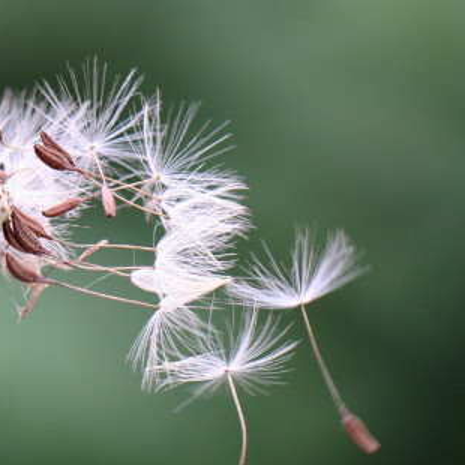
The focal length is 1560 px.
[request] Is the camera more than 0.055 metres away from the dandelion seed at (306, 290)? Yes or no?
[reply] Yes.
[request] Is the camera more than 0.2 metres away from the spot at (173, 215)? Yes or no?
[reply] No.
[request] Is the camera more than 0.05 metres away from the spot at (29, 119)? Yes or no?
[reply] Yes.
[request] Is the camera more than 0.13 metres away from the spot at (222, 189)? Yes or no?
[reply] No.
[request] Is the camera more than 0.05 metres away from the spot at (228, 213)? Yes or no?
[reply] Yes.
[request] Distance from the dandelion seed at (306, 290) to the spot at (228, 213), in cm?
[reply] 0.7 centimetres.
